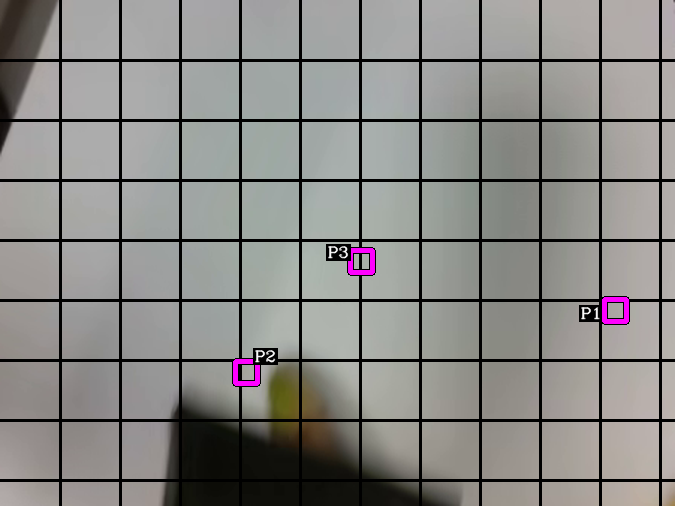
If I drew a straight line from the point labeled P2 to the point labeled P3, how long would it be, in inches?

~2.9 inches

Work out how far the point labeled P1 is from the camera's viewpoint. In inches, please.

~14.1 inches

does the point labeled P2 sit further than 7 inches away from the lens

yes

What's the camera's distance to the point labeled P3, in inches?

~13.7 inches

